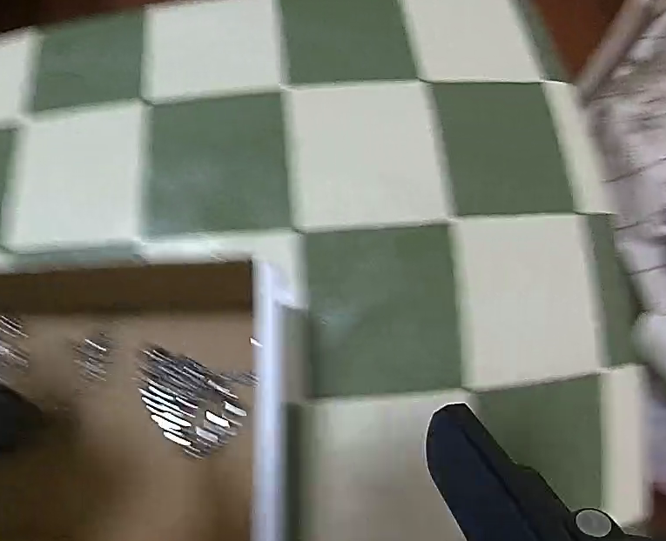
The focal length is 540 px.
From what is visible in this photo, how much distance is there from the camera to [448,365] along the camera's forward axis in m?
0.238

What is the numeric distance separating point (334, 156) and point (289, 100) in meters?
0.040

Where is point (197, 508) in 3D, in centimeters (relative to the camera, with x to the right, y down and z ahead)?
(-5.5, 10.5, 21.4)

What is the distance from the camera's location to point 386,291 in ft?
0.801

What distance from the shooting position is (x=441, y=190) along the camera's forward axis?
0.847ft

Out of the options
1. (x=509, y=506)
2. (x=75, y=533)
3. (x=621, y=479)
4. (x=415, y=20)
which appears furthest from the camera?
(x=415, y=20)

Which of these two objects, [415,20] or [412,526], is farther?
[415,20]

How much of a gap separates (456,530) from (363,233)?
14.4cm

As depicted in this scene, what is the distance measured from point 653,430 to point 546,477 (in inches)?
18.54

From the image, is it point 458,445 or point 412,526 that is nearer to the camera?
point 458,445

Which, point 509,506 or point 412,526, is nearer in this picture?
point 509,506

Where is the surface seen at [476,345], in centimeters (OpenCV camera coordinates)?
(6.7, 3.4, 24.1)

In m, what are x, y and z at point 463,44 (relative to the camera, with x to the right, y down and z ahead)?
(0.080, -0.126, 0.283)

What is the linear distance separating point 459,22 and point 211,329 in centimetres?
22.2

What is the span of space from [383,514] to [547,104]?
226mm

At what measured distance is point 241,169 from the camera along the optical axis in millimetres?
255

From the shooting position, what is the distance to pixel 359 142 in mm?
262

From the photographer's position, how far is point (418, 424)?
0.230 metres

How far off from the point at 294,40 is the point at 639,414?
269mm

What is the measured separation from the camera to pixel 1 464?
0.689ft

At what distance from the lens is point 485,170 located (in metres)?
0.263

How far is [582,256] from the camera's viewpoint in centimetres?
25.5

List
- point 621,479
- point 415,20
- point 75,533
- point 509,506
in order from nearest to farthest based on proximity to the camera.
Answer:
point 509,506, point 75,533, point 621,479, point 415,20
